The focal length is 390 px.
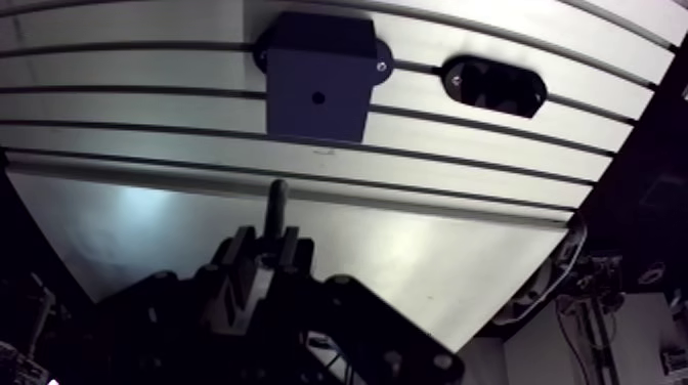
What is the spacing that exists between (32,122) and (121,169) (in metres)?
0.142

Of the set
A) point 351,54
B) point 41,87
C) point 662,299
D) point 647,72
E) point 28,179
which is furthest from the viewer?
point 662,299

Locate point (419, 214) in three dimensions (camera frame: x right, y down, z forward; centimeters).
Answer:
(9.3, 1.3, 45.4)

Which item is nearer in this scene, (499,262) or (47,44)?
(47,44)

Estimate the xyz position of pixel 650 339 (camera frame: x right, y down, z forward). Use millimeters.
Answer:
(2399, 1052, 2188)

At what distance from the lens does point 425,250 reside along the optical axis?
507 millimetres

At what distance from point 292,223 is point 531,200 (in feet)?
0.972

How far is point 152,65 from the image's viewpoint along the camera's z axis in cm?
32.3

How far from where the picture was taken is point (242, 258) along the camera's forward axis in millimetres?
149

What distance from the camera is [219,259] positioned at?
15.3 cm

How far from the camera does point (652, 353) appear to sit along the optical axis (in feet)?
6.862

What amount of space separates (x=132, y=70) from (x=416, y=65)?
0.268 m

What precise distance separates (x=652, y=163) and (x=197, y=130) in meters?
2.172

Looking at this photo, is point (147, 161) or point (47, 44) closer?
point (47, 44)

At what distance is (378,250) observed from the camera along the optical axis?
0.512 meters

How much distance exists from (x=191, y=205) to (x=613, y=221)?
234.2 centimetres

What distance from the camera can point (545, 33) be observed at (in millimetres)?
283

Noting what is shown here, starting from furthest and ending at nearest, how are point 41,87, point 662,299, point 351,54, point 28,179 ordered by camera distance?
point 662,299 > point 28,179 > point 41,87 > point 351,54

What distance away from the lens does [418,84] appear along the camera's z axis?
336 millimetres

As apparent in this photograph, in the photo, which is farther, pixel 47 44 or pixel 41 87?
pixel 41 87

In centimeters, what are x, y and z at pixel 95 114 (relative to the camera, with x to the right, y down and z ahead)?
(-26.8, -9.8, 36.3)

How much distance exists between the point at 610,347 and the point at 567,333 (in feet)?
1.061

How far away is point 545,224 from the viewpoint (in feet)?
1.530
